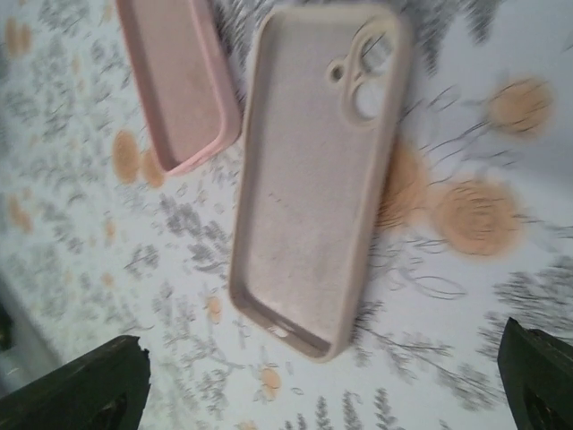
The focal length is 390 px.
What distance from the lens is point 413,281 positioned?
15.1 centimetres

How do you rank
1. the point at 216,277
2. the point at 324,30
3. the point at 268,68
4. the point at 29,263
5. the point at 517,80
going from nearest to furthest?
1. the point at 517,80
2. the point at 324,30
3. the point at 268,68
4. the point at 216,277
5. the point at 29,263

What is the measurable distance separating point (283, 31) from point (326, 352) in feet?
0.50

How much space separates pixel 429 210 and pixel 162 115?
0.611 ft

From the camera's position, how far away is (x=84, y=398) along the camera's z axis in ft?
0.25

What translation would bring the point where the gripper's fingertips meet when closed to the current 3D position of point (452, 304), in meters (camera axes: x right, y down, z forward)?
(0.052, -0.001, 0.046)

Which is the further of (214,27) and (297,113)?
(214,27)

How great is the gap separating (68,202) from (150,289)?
152 mm

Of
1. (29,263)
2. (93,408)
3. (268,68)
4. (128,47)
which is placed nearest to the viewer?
(93,408)

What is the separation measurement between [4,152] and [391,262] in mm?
523

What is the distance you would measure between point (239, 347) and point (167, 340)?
0.08m

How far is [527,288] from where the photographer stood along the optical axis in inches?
4.82

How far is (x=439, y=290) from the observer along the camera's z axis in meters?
0.14

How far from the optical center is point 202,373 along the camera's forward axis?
261 mm

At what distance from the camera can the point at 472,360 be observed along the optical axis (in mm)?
137

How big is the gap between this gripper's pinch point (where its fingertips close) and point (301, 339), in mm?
103

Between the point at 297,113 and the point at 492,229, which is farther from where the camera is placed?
the point at 297,113

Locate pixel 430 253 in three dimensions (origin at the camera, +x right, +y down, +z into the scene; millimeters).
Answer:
(56, 15, 145)

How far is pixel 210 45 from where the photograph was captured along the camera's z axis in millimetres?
206

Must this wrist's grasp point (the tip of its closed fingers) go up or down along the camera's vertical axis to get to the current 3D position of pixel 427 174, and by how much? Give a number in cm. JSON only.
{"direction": "up", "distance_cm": 5.0}

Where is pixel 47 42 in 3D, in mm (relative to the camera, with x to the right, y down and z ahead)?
(-219, -158, 374)

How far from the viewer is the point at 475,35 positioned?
126 mm

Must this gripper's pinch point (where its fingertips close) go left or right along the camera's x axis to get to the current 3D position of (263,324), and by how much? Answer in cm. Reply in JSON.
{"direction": "left", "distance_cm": 2.3}

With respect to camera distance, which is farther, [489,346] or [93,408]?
[489,346]

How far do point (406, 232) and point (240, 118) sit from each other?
109mm

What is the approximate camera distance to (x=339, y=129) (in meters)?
0.17

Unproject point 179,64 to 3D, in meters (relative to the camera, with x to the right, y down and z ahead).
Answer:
(-0.064, -0.091, 0.238)
